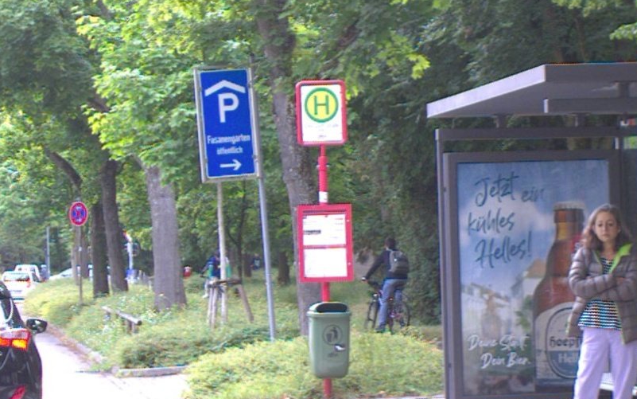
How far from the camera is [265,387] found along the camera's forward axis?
26.6 m

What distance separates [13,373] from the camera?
2228 centimetres

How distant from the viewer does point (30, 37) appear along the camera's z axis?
48.2 meters

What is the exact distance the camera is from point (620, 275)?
17185 millimetres

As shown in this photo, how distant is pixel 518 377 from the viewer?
20.3m

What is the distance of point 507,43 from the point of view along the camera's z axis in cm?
3768

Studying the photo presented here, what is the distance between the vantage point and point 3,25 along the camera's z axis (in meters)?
48.3
